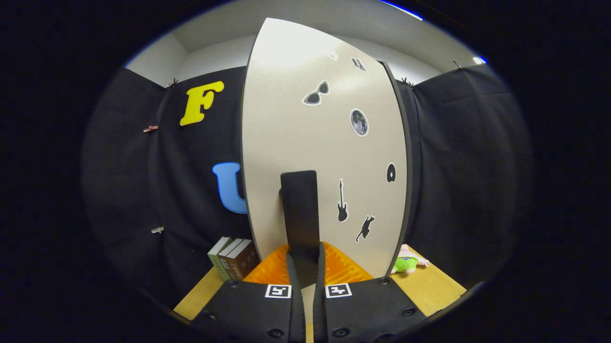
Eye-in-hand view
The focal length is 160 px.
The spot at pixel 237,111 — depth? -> 0.655 m
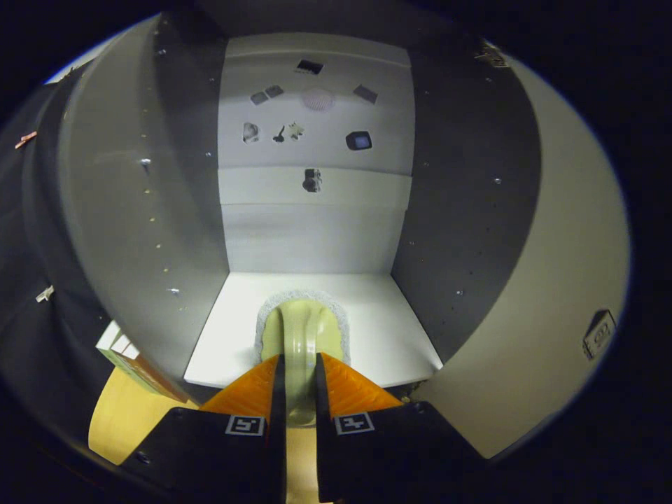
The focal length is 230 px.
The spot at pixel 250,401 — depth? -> 0.077 m
